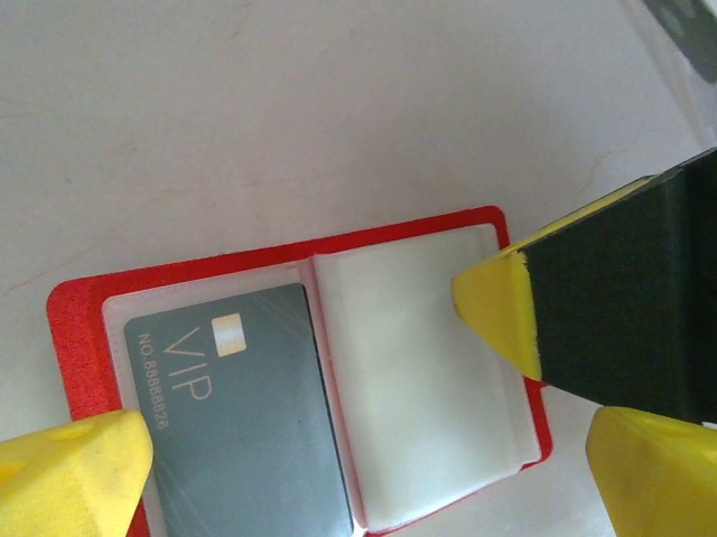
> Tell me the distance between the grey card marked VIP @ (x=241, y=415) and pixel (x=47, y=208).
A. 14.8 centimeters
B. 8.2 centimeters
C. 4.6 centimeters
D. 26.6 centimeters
B
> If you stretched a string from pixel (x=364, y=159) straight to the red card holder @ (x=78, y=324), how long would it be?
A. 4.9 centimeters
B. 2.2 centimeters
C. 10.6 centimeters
C
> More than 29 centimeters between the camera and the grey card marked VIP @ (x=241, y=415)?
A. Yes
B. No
B
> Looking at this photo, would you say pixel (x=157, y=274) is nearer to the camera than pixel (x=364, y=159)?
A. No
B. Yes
B
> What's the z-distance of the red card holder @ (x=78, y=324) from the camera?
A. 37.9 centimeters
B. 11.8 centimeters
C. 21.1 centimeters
B
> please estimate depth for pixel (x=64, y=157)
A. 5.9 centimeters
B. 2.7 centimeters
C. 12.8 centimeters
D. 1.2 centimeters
C
